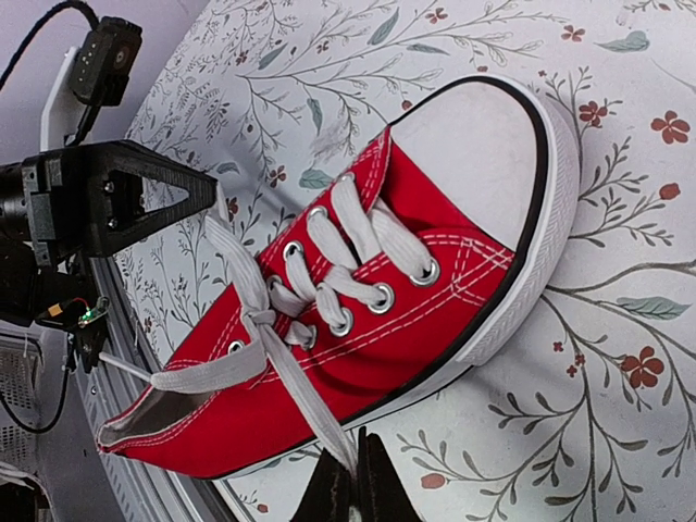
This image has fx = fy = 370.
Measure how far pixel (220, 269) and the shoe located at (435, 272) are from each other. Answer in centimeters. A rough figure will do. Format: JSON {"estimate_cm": 17}
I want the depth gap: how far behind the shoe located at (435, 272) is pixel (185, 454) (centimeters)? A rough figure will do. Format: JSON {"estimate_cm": 3}
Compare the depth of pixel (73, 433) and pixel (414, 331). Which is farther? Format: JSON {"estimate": "pixel (73, 433)"}
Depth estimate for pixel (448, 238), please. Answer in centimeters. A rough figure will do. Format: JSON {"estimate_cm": 11}
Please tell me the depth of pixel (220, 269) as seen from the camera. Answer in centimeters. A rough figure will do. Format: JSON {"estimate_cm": 23}
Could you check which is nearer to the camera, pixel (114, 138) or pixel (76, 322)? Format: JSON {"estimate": "pixel (76, 322)"}
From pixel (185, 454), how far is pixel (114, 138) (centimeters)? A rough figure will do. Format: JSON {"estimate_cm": 54}
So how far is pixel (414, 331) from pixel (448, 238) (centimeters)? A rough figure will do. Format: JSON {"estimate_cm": 3}
